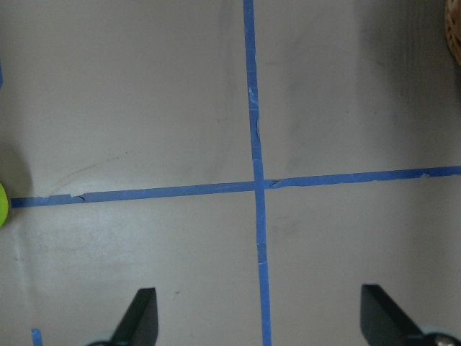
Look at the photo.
tool tip to the basket seen at (x=450, y=14) (cm): 32.7
